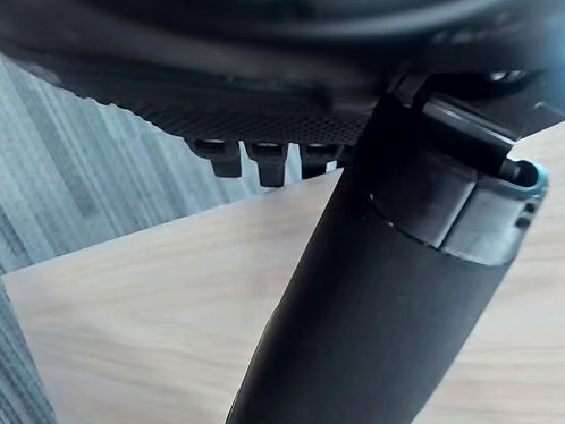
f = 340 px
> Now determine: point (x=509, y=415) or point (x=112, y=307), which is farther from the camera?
point (x=112, y=307)
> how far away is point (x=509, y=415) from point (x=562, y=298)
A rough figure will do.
7 cm
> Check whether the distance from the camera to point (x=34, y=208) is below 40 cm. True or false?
false
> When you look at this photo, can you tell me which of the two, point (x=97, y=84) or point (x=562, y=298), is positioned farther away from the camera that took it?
point (x=562, y=298)
